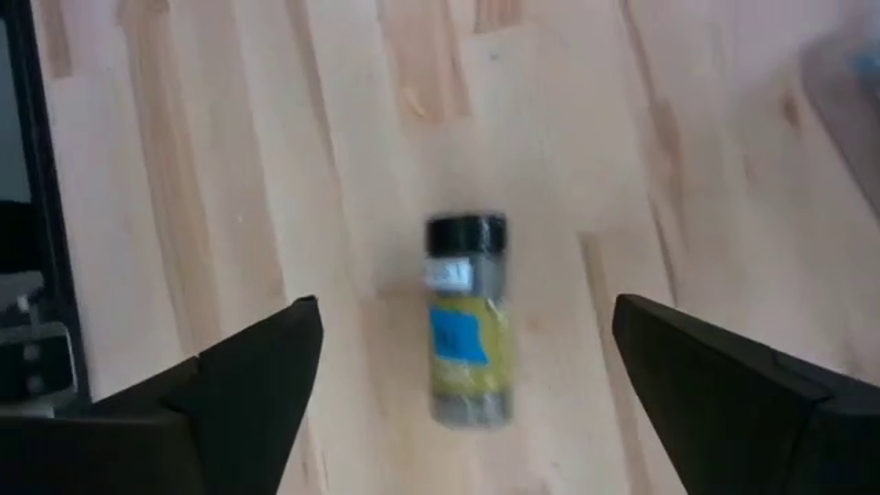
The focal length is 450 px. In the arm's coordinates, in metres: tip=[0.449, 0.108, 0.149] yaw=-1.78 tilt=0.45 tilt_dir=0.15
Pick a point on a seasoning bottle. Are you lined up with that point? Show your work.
Seasoning bottle: pixel (465, 238)
Where the gripper would land: (496, 298)
Offset right in the picture ≈ -0.015 m
Offset up in the picture ≈ 0.029 m
Picture right, in the arm's axes = (cos(yaw), sin(yaw)) = (cos(-1.78), sin(-1.78)) = (-0.208, -0.978)
Picture up, in the arm's axes = (-sin(yaw), cos(yaw)) = (0.978, -0.208)
Move = offset right × picture right + offset up × picture up = -0.015 × (-0.208, -0.978) + 0.029 × (0.978, -0.208) = (0.031, 0.009) m
Goal = tip + move = (0.449, 0.108) + (0.031, 0.009) = (0.480, 0.117) m
Length of the move = √(0.031² + 0.009²) = 0.032 m
Lined up (within 0.02 m)? 0.032 ≥ 0.02, so no
